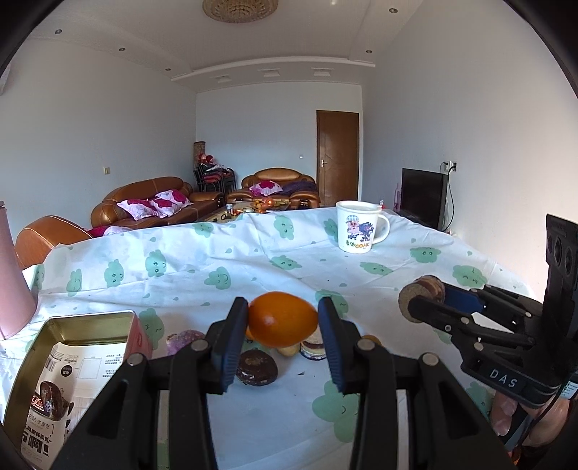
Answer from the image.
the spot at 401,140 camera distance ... 221 centimetres
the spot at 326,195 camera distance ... 437 centimetres
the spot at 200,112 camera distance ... 396 centimetres
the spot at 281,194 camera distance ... 352 centimetres
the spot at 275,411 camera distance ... 14 centimetres
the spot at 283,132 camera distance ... 400 centimetres
